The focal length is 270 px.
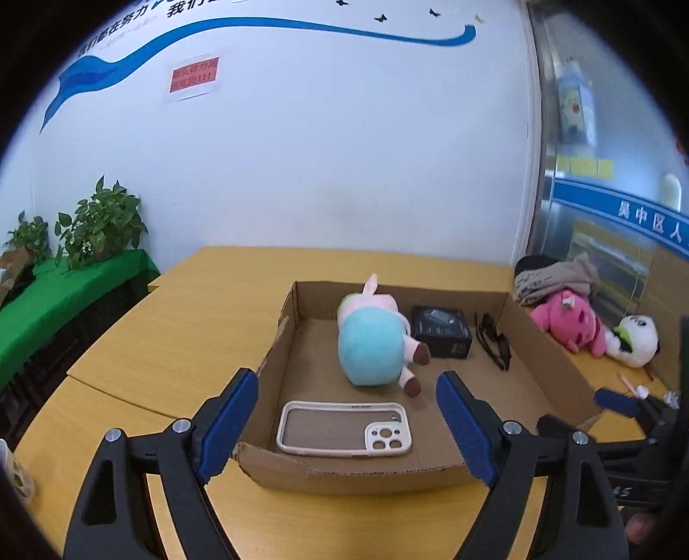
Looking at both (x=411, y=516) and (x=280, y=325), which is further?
(x=280, y=325)

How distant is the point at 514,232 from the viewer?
3.159ft

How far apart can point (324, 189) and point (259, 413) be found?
0.823m

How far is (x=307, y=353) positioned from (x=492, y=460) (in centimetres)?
37.9

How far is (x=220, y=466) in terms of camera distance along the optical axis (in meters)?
0.069

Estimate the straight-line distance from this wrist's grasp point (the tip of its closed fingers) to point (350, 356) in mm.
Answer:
202

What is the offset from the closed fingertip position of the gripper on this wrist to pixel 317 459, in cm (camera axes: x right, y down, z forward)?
(-3.1, 14.2, 12.2)

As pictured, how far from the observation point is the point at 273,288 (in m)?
0.651

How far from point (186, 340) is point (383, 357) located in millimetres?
362

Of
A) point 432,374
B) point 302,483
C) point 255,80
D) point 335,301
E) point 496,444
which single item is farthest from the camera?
point 255,80

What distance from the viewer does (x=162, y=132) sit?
0.741 meters

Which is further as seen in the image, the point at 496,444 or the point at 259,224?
the point at 259,224

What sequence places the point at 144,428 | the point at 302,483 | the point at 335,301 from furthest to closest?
1. the point at 335,301
2. the point at 144,428
3. the point at 302,483

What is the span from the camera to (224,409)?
8.2 cm

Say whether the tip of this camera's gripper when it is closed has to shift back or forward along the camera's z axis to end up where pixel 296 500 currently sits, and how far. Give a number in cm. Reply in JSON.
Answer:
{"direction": "forward", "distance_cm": 8.0}

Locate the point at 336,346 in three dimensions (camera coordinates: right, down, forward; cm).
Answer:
(-1.7, 8.1, 44.1)

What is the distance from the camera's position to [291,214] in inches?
36.79

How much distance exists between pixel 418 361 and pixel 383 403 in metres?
0.072

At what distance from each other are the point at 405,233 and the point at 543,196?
67.2 cm

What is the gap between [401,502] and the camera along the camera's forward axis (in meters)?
0.212

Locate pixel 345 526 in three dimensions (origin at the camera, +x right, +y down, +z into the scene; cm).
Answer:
(-0.1, 22.1, 18.7)

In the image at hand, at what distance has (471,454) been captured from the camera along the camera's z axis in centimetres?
7.4

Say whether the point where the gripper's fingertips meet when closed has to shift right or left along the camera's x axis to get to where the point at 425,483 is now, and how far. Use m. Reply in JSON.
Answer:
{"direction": "right", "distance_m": 0.075}

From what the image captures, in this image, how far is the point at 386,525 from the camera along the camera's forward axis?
0.188 m

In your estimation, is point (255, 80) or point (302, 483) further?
point (255, 80)

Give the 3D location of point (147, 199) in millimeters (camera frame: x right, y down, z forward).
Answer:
(-875, -439, 864)

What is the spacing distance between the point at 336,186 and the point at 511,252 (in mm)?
807
